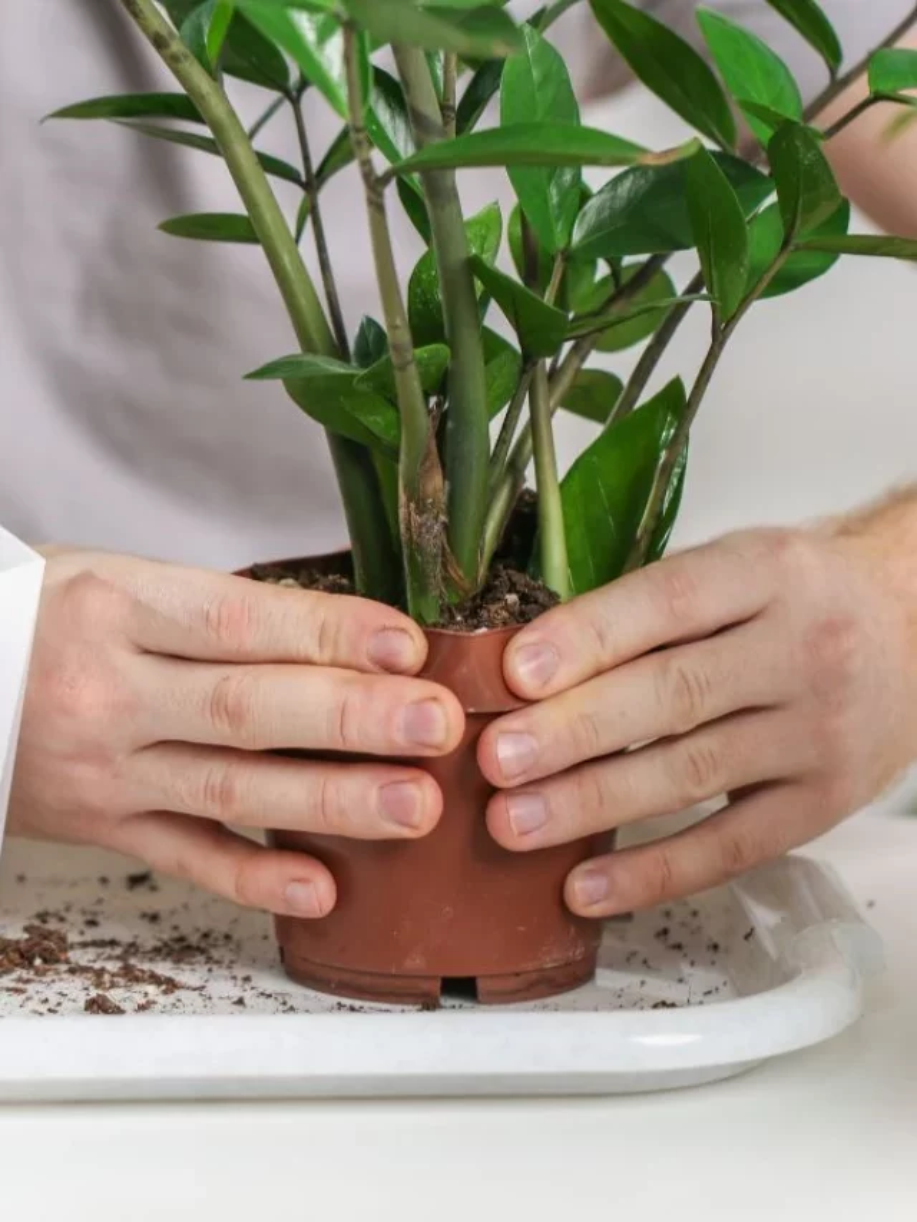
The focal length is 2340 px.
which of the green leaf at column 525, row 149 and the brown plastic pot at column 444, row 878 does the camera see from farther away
brown plastic pot
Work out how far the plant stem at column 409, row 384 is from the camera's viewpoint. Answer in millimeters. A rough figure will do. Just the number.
703
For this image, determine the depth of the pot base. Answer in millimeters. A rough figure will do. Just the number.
776
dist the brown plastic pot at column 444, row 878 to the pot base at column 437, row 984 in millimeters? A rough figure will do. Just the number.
38
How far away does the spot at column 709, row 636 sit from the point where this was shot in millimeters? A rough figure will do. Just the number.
797
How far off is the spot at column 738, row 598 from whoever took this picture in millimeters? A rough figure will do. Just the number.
793
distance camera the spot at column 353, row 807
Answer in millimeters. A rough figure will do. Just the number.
748
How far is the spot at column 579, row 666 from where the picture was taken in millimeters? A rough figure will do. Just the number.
753
